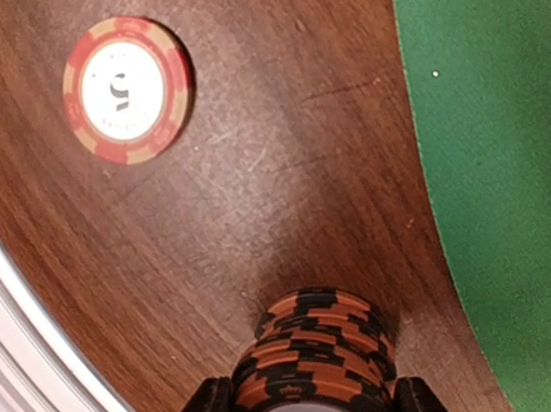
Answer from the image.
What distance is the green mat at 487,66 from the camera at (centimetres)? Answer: 8.5 centimetres
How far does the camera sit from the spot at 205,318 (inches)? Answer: 4.9 inches
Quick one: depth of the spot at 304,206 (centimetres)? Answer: 10.7 centimetres
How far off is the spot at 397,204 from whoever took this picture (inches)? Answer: 4.0 inches
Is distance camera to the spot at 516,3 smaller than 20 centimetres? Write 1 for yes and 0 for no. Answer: 1
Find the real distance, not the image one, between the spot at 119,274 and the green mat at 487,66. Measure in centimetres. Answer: 11.8 centimetres
